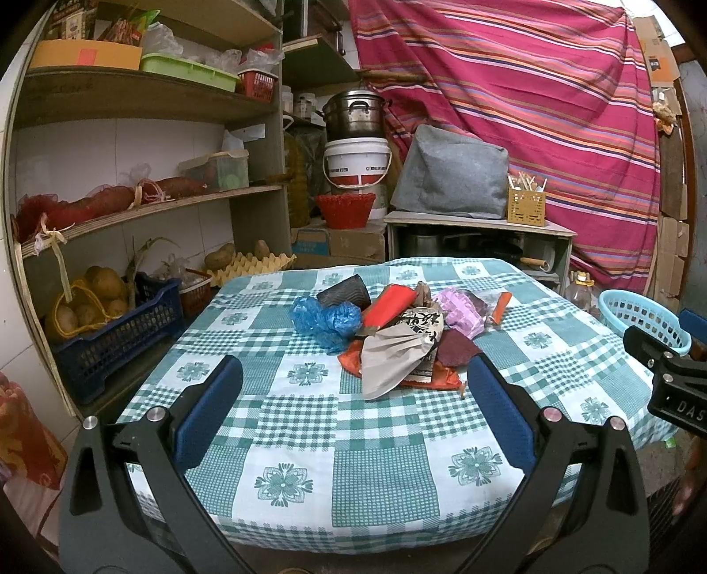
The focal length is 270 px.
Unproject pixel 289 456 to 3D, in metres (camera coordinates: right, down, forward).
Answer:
(-0.055, 0.151, 0.196)

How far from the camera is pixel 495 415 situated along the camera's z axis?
80mm

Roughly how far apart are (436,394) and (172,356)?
36.2 cm

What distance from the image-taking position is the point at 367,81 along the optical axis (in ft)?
3.755

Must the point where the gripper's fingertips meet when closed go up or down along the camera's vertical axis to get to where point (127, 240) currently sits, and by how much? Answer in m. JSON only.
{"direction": "up", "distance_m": 0.145}

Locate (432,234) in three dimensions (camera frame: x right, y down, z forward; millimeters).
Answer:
(322, -190, 1064)

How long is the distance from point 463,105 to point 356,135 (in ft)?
1.829

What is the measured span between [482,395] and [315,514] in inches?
6.14

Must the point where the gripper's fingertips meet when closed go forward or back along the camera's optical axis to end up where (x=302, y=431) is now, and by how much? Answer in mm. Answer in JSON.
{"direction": "forward", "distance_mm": 95}

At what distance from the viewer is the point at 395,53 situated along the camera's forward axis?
1.019 meters

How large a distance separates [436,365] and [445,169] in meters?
0.880

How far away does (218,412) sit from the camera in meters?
0.081

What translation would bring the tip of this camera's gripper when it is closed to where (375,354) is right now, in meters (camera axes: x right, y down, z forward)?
(0.025, 0.046, 0.163)

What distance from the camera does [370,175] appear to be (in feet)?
3.620

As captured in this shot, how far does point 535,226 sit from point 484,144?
14.53 inches

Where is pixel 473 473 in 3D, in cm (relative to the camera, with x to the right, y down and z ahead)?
(9.7, 15.5, 16.3)

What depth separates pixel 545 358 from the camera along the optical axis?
0.911 ft

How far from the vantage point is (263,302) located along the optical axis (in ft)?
1.646

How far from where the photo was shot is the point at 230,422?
0.228 metres

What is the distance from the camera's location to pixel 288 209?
3.288 ft

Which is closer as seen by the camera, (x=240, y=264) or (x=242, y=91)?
(x=242, y=91)

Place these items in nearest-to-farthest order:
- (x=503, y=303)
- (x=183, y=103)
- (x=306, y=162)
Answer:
(x=503, y=303), (x=183, y=103), (x=306, y=162)

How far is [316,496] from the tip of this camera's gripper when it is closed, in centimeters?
13.5

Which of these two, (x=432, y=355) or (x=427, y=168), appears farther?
(x=427, y=168)

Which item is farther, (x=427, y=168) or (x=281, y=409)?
(x=427, y=168)

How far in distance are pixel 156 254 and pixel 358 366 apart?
0.718m

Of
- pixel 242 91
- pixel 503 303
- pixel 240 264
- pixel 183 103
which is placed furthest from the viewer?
pixel 240 264
